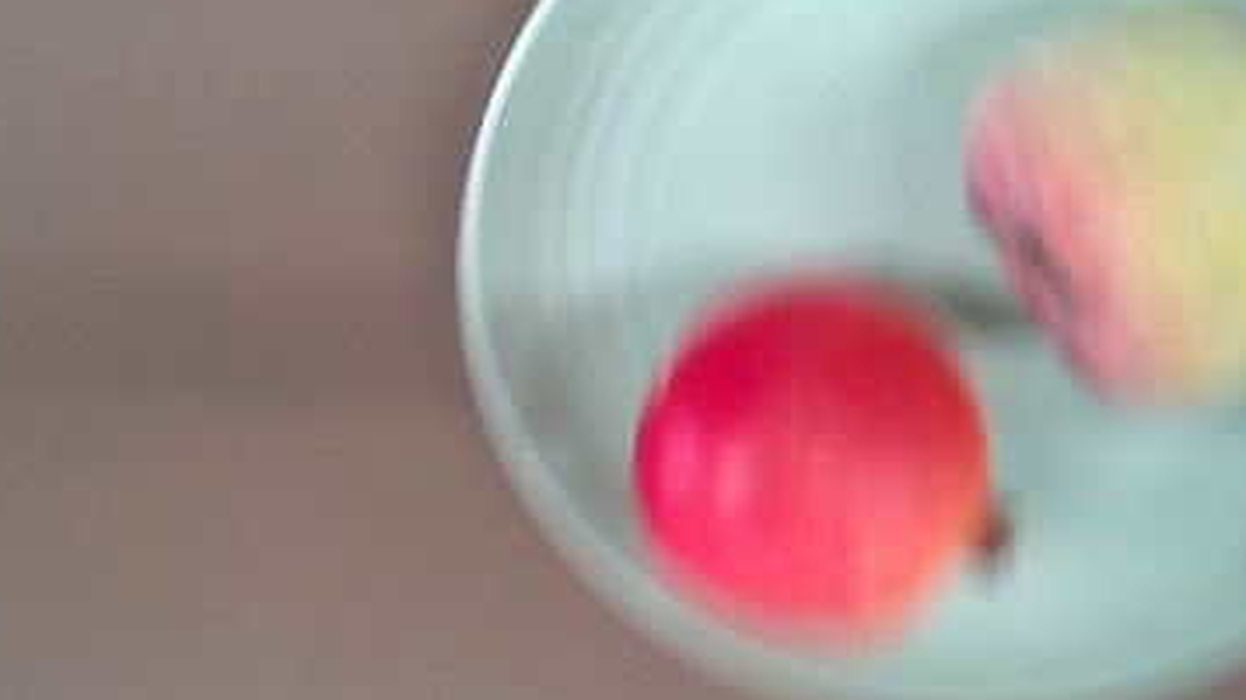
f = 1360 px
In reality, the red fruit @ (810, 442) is 0.074 meters wide.
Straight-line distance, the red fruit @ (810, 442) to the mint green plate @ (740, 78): 0.089 meters.
